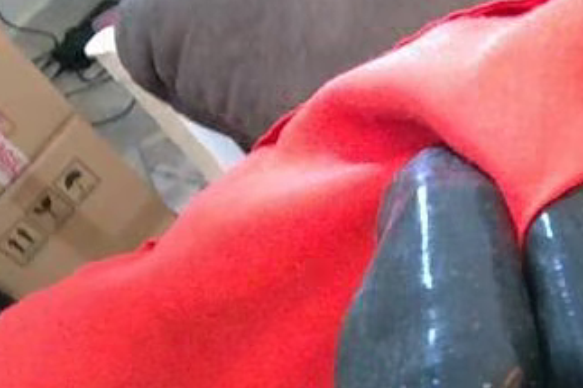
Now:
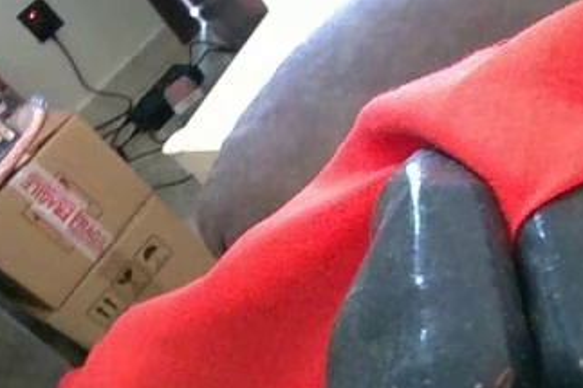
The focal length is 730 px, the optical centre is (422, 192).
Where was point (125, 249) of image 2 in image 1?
[42, 174]
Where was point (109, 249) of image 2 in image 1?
[22, 173]
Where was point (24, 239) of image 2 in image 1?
out of view
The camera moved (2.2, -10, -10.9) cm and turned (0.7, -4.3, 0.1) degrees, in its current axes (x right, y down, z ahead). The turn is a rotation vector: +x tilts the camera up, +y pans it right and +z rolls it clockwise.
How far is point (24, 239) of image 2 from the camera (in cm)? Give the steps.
In image 1: out of view, so can't triangulate
Depth ≈ 100.3 cm
